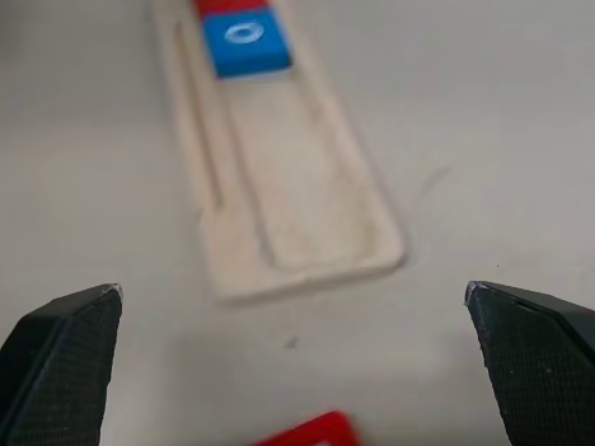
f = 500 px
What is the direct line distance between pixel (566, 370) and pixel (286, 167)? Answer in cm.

10.9 centimetres

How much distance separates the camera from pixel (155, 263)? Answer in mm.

144 millimetres

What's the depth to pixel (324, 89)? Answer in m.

0.193 metres

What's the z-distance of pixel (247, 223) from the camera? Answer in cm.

15.3 centimetres

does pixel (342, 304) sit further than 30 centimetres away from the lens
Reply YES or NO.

NO

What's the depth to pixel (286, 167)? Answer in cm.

16.8 centimetres

